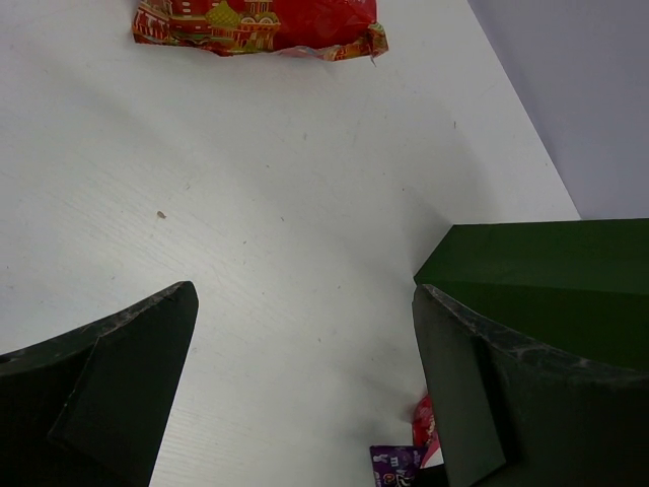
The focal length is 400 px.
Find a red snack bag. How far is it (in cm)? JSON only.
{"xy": [326, 29], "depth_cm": 30.6}
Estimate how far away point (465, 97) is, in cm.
54.9
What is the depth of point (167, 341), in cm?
12.4
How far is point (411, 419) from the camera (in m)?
0.473
